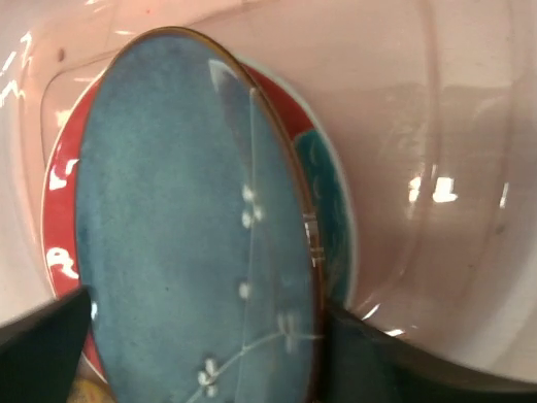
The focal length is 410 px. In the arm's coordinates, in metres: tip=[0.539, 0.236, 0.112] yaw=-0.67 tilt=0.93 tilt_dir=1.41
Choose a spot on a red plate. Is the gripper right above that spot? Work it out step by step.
Red plate: pixel (62, 196)
Where the gripper would land: (289, 269)
Gap right in the picture ≈ -0.125 m
Gap up in the picture ≈ 0.039 m
Picture right, in the arm's axes = (cos(yaw), sin(yaw)) = (cos(-0.67), sin(-0.67)) = (0.784, -0.621)
Picture up, in the arm's axes = (-sin(yaw), cos(yaw)) = (0.621, 0.784)
Move = gap right * picture right + gap up * picture up = -0.125 * (0.784, -0.621) + 0.039 * (0.621, 0.784) = (-0.074, 0.108) m
Goal = tip + move = (0.539, 0.236) + (-0.074, 0.108) = (0.465, 0.344) m
Length of the move = sqrt((-0.074)^2 + 0.108^2) = 0.131 m
Lined up (within 0.02 m)? 0.131 >= 0.02, so no
